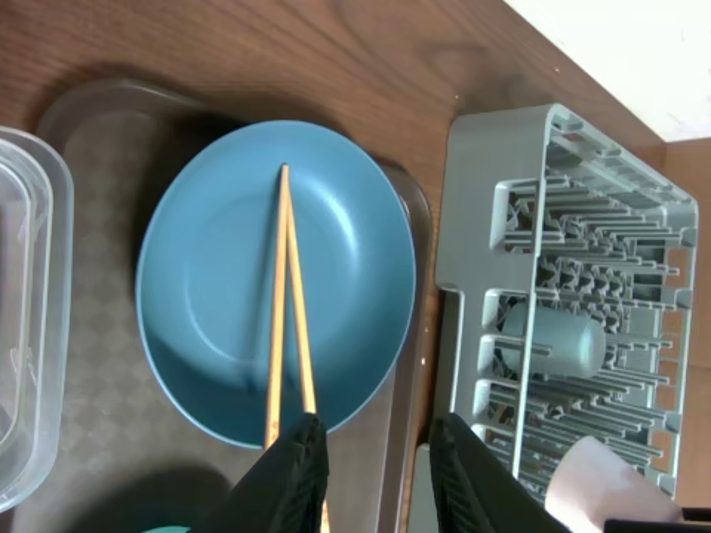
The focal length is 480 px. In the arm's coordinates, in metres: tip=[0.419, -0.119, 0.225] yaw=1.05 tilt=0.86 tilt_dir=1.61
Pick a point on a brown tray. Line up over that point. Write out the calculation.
Brown tray: at (128, 131)
Going straight down, the gripper lands at: (77, 314)
Error right in the picture ~ 0.026 m
Error up in the picture ~ 0.102 m
Picture right, in the arm's axes = (cos(yaw), sin(yaw)) = (cos(1.05), sin(1.05)) = (0.498, 0.867)
Picture up, in the arm's axes = (-sin(yaw), cos(yaw)) = (-0.867, 0.498)
Move = error right * picture right + error up * picture up = 0.026 * (0.498, 0.867) + 0.102 * (-0.867, 0.498) = (-0.075, 0.073) m
New position = tip + move = (0.419, -0.119) + (-0.075, 0.073) = (0.344, -0.046) m
Length of the move = sqrt((-0.075)**2 + 0.073**2) = 0.105 m
Lined up before moving (within 0.02 m)? 0.105 >= 0.02, so no
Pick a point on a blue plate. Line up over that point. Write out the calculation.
Blue plate: at (208, 253)
Going straight down, the gripper lands at: (77, 314)
Error right in the picture ~ 0.073 m
Error up in the picture ~ 0.032 m
Picture right, in the arm's axes = (cos(yaw), sin(yaw)) = (cos(1.05), sin(1.05)) = (0.498, 0.867)
Picture up, in the arm's axes = (-sin(yaw), cos(yaw)) = (-0.867, 0.498)
Move = error right * picture right + error up * picture up = 0.073 * (0.498, 0.867) + 0.032 * (-0.867, 0.498) = (0.009, 0.079) m
New position = tip + move = (0.419, -0.119) + (0.009, 0.079) = (0.428, -0.040) m
Length of the move = sqrt(0.009**2 + 0.079**2) = 0.080 m
Lined up before moving (within 0.02 m)? 0.080 >= 0.02, so no
